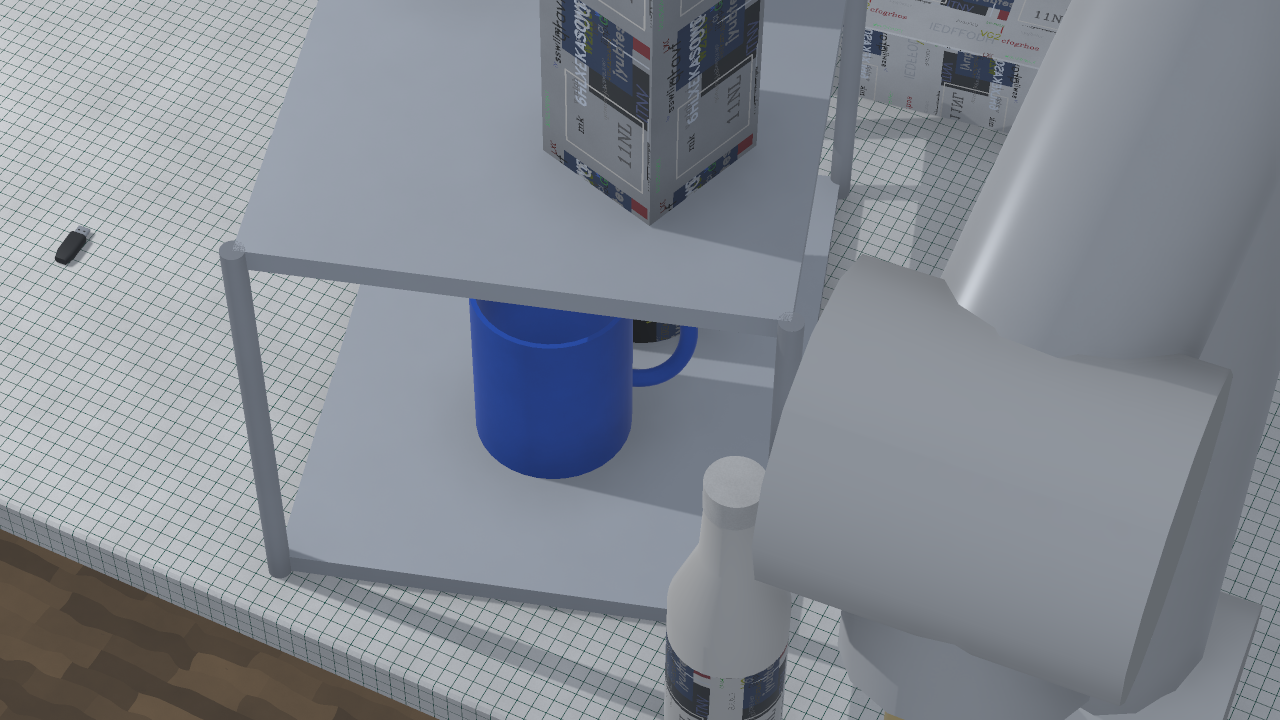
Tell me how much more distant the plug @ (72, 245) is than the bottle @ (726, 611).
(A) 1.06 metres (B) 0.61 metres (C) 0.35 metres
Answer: C
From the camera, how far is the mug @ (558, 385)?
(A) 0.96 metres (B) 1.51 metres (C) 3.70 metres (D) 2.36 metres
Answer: B
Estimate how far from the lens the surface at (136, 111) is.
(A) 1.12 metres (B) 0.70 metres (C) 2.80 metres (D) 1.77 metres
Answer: D
